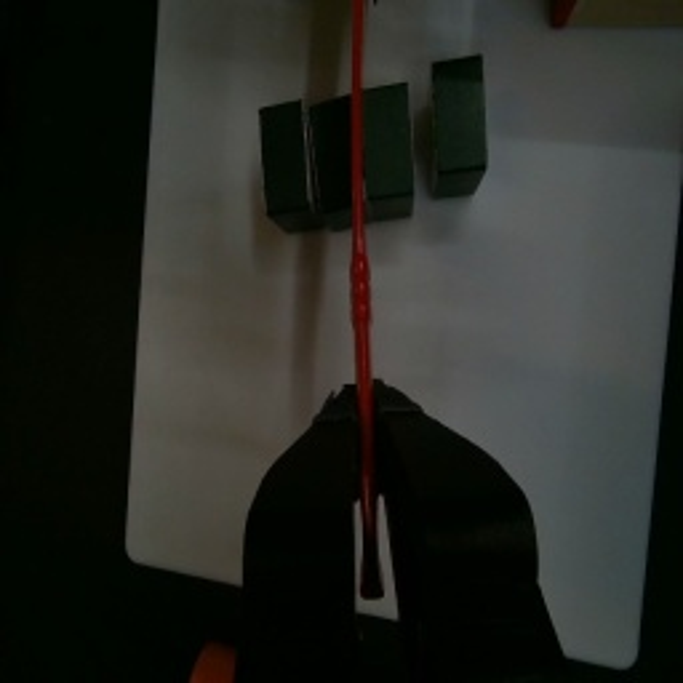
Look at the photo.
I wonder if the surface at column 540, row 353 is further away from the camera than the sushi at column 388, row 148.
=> Yes.
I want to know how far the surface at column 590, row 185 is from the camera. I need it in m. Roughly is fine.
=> About 0.20 m.
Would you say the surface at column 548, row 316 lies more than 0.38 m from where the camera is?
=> No.
